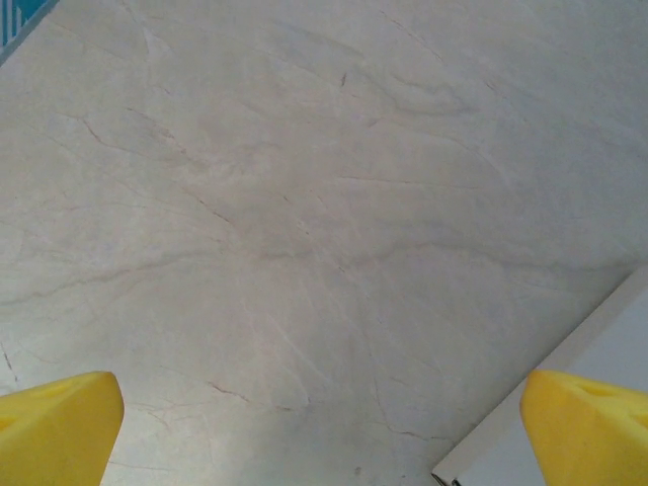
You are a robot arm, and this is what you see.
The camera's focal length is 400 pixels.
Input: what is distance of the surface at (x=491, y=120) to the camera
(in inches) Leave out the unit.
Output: 11.9
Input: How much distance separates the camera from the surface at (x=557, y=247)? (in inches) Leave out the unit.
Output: 10.7
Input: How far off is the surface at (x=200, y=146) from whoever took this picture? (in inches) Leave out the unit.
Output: 10.7
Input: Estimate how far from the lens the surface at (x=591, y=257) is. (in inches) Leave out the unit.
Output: 10.7
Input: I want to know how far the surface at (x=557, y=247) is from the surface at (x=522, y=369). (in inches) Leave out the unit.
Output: 3.5
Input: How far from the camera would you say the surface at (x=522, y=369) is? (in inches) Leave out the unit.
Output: 9.5
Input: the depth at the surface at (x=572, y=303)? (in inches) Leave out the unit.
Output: 10.2
